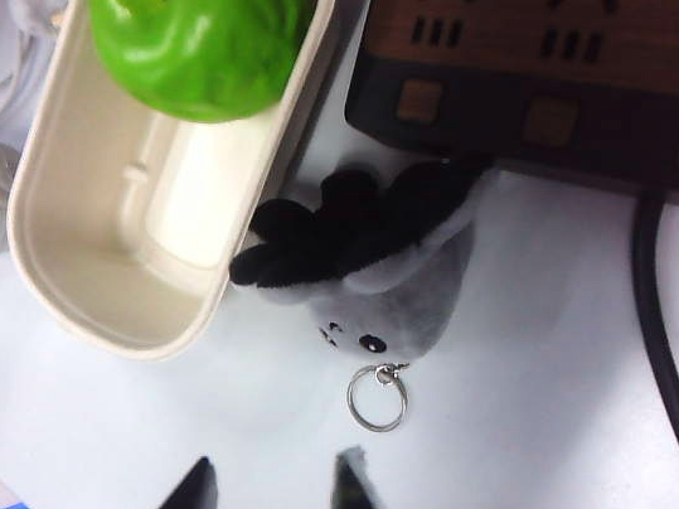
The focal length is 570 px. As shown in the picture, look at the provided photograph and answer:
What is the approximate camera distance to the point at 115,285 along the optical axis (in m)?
0.27

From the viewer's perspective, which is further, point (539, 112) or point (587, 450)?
point (587, 450)

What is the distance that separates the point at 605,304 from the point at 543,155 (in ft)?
0.20

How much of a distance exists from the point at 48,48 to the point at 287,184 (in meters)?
0.17

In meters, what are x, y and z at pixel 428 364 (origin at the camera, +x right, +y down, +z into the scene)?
(0.035, 0.043, 0.227)

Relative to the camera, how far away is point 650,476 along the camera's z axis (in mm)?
197

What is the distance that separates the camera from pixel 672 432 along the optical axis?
19.4cm

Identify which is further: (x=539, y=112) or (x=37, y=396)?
(x=37, y=396)

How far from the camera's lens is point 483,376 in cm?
21.9

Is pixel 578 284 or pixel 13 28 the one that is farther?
pixel 13 28

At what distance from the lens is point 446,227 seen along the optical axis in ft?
0.55

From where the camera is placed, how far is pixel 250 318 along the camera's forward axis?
26.1 centimetres

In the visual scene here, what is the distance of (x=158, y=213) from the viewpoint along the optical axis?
27.6cm

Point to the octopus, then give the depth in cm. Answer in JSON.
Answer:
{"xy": [401, 291], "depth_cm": 17.3}

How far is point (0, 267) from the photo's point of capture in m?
0.33

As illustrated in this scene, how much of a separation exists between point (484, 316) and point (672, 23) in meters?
0.11

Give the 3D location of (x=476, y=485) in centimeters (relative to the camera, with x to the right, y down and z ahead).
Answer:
(5.2, 8.7, 22.2)

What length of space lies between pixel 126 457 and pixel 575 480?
0.21m
